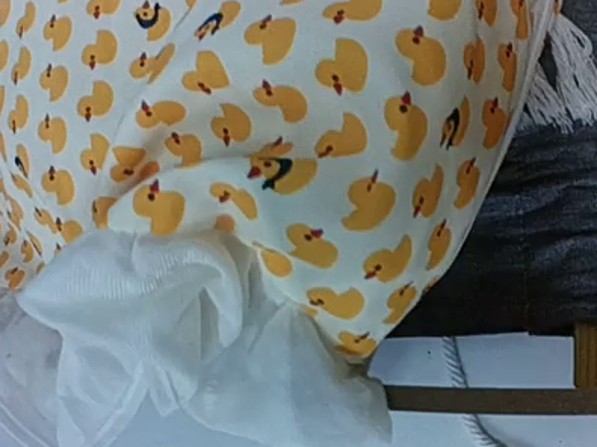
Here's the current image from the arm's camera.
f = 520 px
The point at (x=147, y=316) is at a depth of 15.7cm.
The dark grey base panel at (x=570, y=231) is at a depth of 18.1cm.
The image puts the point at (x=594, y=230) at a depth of 17.5cm.
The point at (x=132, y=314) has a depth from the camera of 15.8cm.
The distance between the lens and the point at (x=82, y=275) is 16.1cm.
